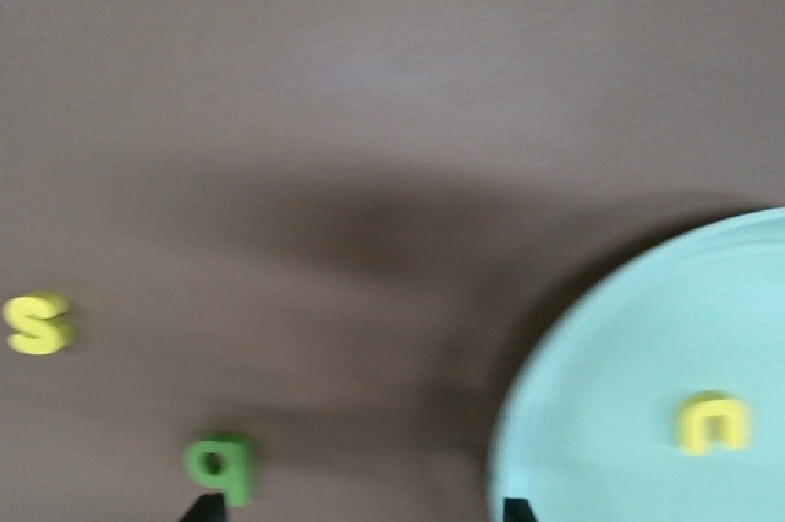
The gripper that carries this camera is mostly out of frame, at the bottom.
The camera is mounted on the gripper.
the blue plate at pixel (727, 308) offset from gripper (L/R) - Right 131 mm
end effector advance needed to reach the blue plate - 38 mm
